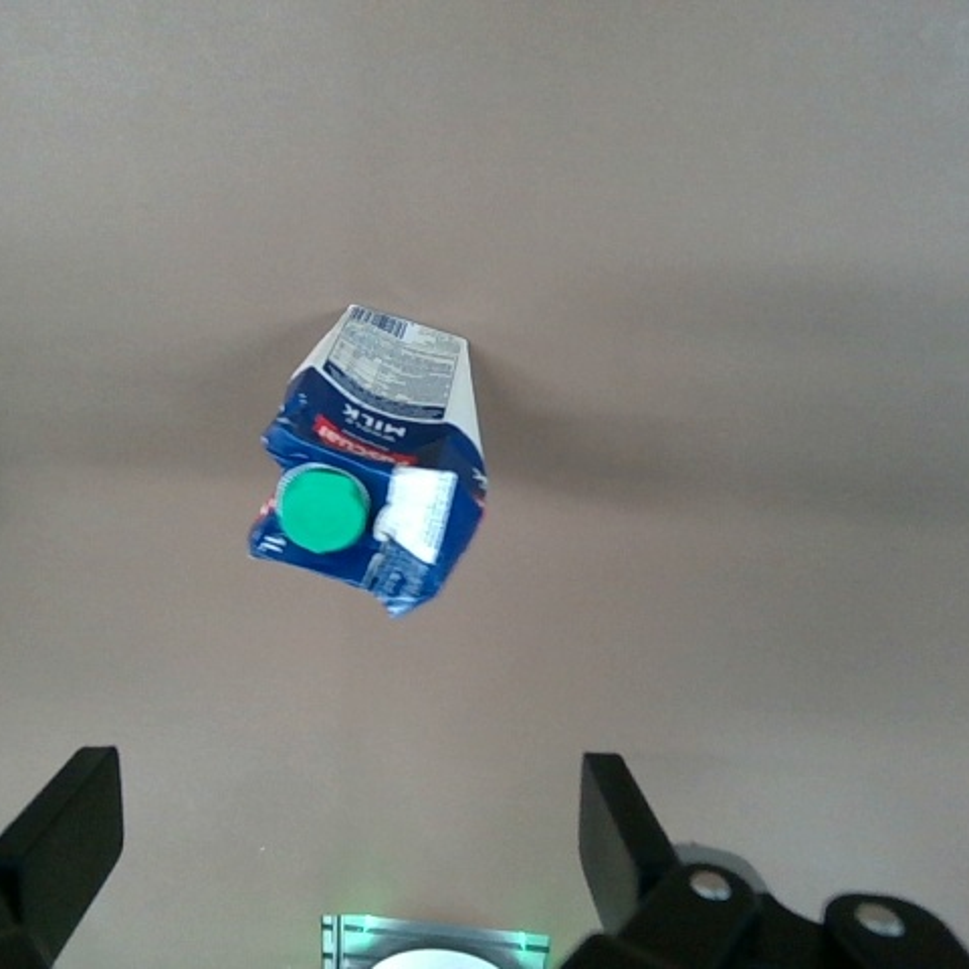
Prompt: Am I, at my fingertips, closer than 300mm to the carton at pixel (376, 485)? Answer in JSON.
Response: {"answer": true}

